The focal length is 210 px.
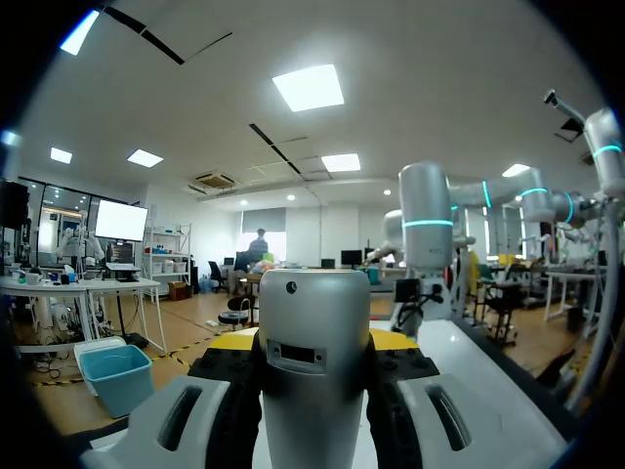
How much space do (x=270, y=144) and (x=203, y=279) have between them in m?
3.870

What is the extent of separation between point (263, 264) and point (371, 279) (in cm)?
126.4

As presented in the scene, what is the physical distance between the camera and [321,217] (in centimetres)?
531.0

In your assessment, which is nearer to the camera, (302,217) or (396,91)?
(396,91)

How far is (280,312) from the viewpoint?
0.076 m

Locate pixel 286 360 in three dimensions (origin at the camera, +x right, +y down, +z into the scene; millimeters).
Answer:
(-13, 48, 74)

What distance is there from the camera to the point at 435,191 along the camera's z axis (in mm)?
305

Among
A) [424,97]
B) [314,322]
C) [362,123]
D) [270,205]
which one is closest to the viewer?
[314,322]

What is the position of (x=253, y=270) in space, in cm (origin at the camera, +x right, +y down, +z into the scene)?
(-78.2, 34.7, 243.1)

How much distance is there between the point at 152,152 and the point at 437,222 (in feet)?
12.563

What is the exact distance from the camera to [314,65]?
134.4 cm

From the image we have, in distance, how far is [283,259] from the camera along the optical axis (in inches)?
210.97

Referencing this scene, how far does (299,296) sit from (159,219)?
521.9 centimetres

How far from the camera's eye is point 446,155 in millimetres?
2744

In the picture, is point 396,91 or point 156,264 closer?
point 396,91

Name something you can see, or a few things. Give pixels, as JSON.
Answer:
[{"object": "probe", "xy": [314, 362]}]

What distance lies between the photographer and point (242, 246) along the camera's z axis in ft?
18.296

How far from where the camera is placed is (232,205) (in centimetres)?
539.6
